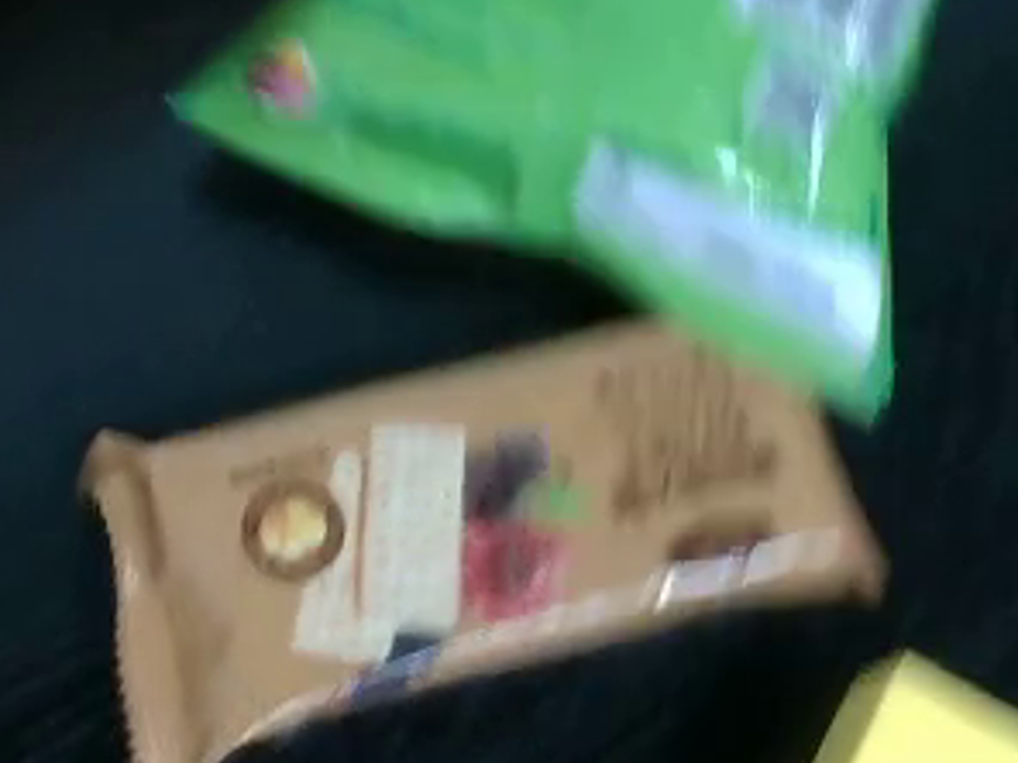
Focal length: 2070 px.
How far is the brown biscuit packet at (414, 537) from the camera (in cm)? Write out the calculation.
Physical size ≈ 12.9 cm
Edges: (119, 619), (819, 425)
Apparent size = √((819 - 119)² + (619 - 425)²) = 726 px
Distance from the camera = focal length × physical size / apparent size = 2070 × 12.9 / 726 = 36.8 cm
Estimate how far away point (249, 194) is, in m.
0.41
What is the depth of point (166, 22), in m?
0.42
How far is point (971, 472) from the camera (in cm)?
39.9
